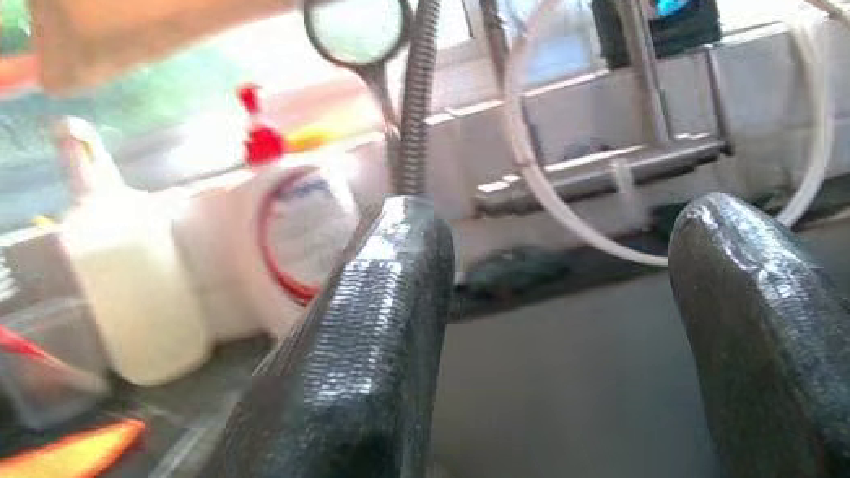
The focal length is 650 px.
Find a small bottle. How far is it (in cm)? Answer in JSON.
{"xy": [116, 233], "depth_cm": 46.4}
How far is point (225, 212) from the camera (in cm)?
45.7
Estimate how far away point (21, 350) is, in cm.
44.6
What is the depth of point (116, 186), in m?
0.475
